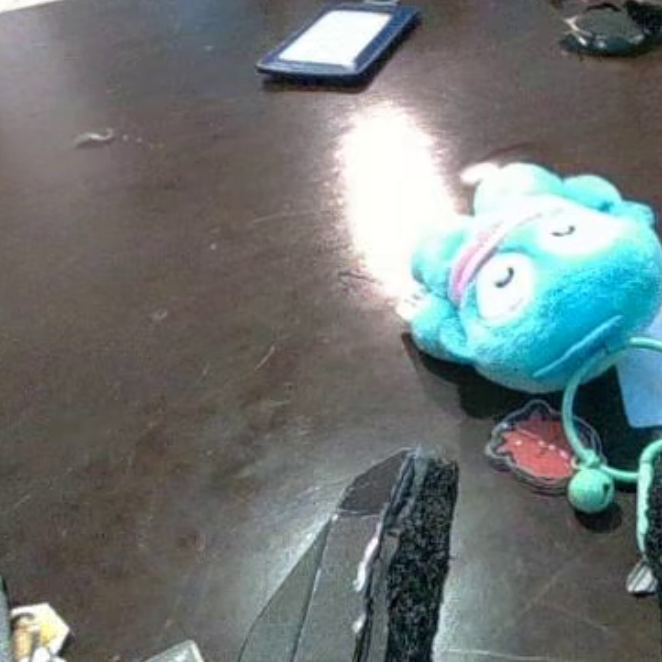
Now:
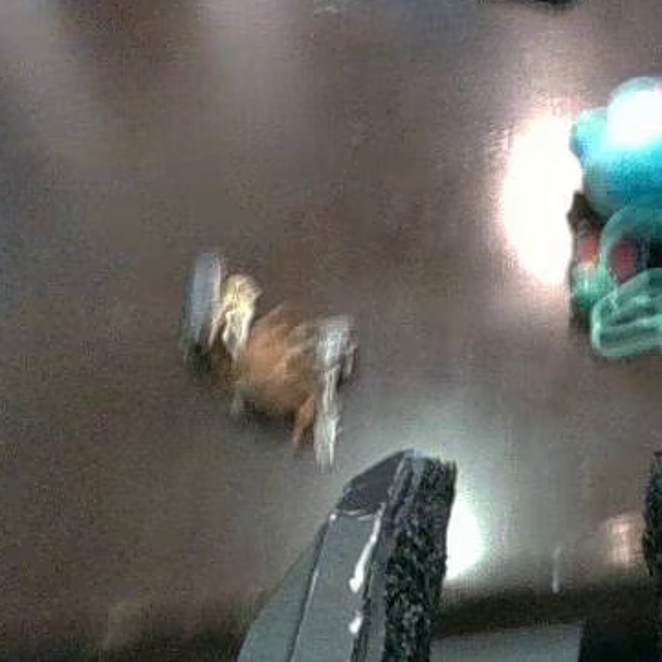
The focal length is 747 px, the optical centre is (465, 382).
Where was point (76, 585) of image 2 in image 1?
out of view
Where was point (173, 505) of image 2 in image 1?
out of view
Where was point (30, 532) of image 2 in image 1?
out of view
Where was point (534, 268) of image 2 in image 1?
hidden
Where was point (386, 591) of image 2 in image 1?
on the gripper
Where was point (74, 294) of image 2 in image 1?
out of view
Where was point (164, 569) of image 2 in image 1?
out of view
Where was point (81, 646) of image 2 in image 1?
out of view
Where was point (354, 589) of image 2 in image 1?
on the gripper
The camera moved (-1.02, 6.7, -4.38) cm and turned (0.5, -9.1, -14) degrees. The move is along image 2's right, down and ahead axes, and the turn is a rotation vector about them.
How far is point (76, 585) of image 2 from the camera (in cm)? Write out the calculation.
In image 1: out of view, so can't triangulate
Depth ~ 18.4 cm
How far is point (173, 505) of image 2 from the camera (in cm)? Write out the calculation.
In image 1: out of view, so can't triangulate
Depth ~ 20.0 cm
